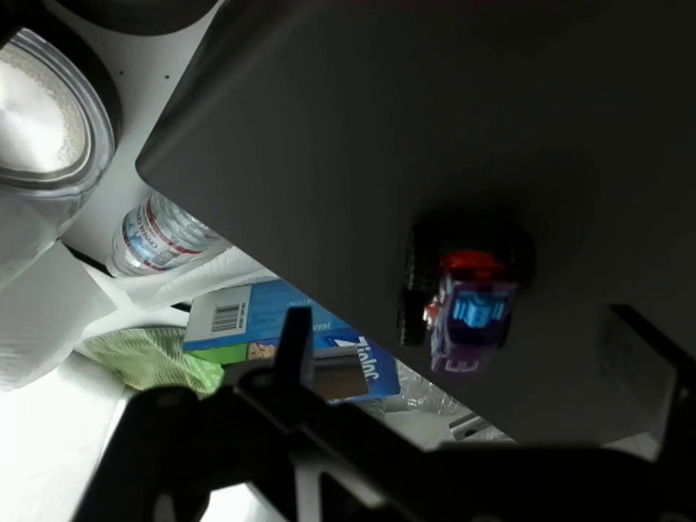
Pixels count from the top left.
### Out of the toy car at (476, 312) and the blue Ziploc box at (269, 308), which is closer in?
The toy car is closer to the camera.

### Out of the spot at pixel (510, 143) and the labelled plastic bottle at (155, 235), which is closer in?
The spot at pixel (510, 143) is closer to the camera.

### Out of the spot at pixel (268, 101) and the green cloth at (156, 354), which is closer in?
The spot at pixel (268, 101) is closer to the camera.

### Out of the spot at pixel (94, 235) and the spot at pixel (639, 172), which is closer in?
The spot at pixel (639, 172) is closer to the camera.

